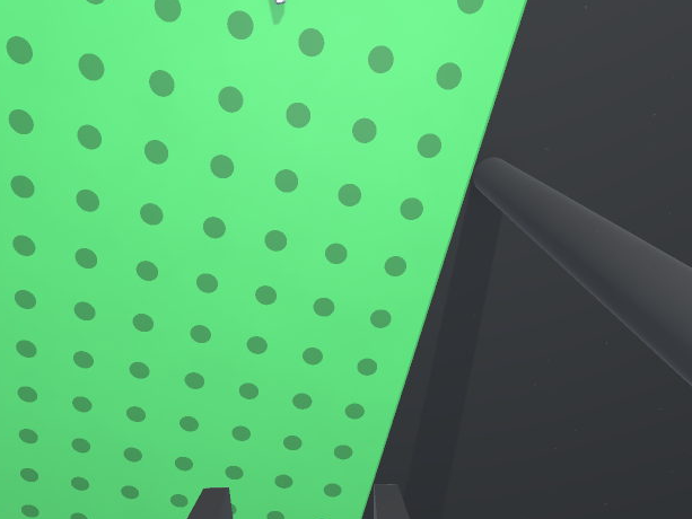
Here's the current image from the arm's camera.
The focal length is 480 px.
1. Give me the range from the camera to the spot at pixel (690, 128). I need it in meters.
1.121
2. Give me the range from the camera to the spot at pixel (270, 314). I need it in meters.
0.371
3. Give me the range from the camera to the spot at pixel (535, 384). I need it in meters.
1.385
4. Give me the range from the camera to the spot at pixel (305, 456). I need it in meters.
0.422
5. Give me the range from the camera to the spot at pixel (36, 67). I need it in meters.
0.309
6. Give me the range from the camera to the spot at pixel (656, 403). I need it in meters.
1.403
